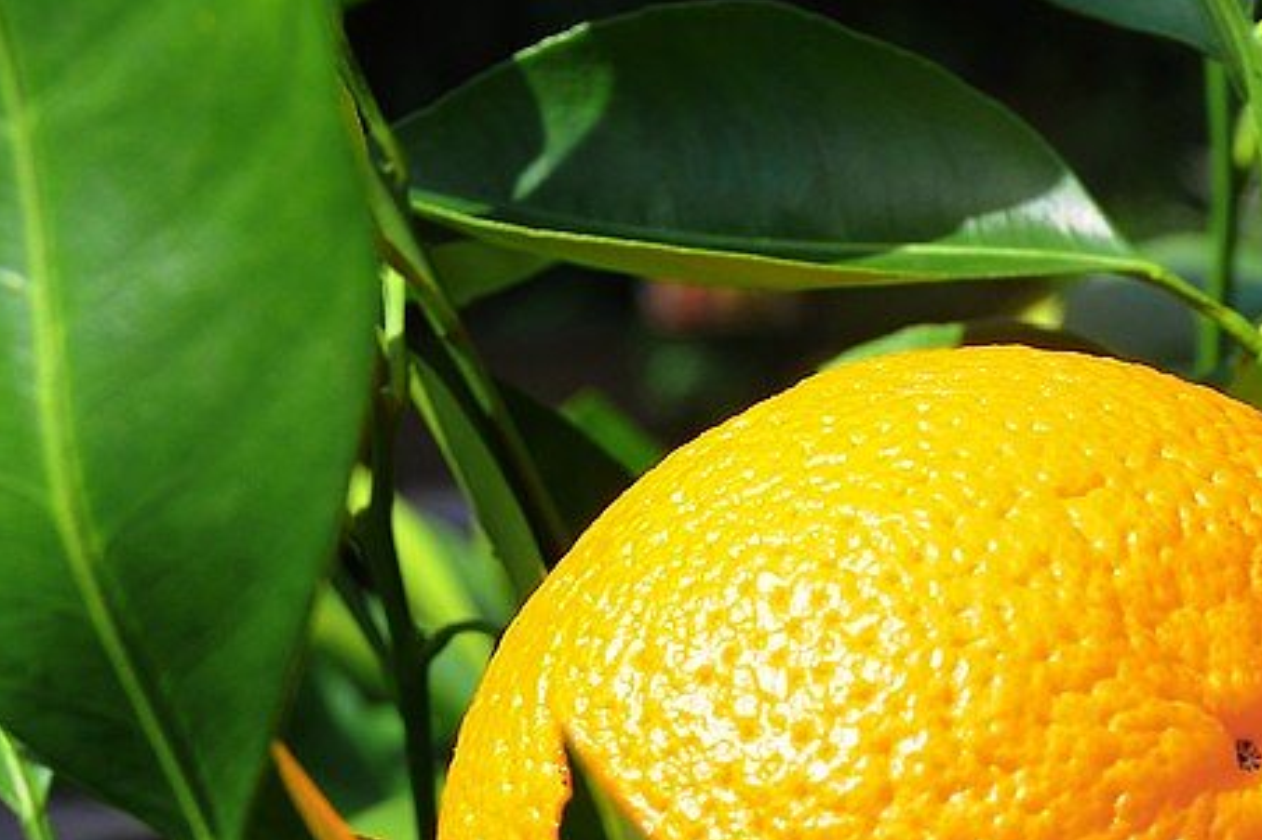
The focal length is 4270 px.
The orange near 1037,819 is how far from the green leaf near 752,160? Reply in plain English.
Close to 4.7 inches.
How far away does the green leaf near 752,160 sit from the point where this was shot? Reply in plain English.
Estimated at 15.0 inches.
